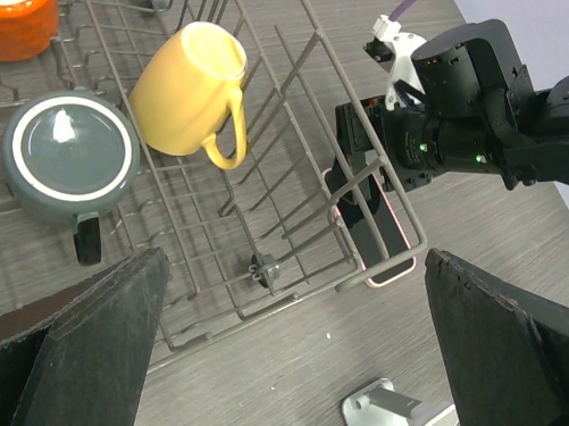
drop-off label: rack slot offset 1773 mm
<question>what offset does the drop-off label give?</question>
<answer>1773 mm</answer>
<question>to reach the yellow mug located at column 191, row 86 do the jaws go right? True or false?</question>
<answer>False</answer>
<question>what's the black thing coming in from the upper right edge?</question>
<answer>a robot arm</answer>
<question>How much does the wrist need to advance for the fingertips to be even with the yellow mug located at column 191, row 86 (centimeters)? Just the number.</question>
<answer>20.7</answer>
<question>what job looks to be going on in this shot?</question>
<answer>Looks like mugs are being loaded into or unloaded from a dish rack.</answer>
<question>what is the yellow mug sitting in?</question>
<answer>The yellow mug is in a wire rack.</answer>
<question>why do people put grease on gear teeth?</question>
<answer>Grease cuts friction and wear where the teeth mesh.</answer>
